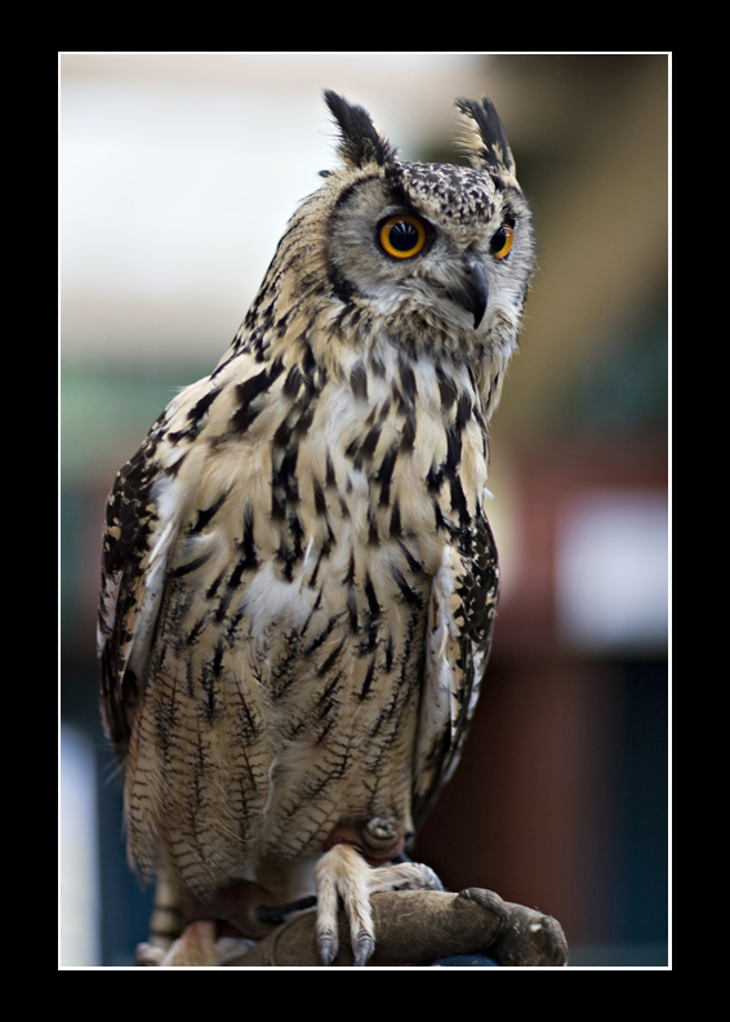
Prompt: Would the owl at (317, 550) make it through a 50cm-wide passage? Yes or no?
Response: yes

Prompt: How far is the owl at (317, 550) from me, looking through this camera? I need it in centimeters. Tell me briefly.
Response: Looking through the camera, the owl at (317, 550) is about 53.5cm away.

